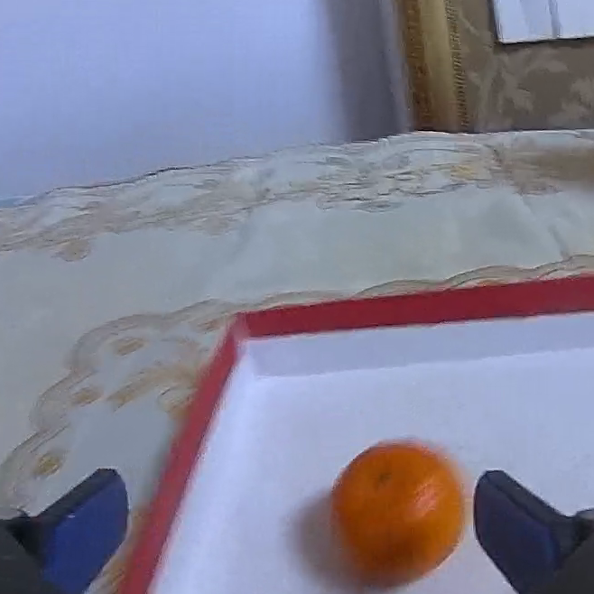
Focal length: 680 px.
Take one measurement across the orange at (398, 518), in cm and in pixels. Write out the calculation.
True span ≈ 4.5 cm
Edge pixels: (398, 442), (398, 583)
Span in the image = 583 - 442 = 141 px
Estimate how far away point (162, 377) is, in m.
0.34
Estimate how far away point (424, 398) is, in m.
0.28
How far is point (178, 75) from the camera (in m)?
0.89
